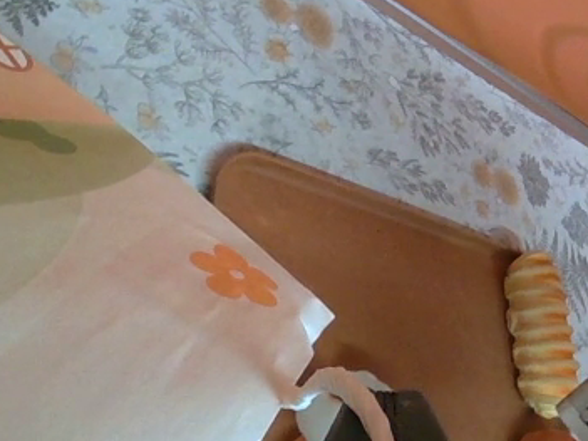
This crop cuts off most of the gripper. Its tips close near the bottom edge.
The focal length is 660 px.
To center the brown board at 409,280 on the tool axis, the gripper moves 2.5 cm to the right and 21.9 cm down.
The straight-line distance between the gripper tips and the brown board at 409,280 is 42.5 cm.
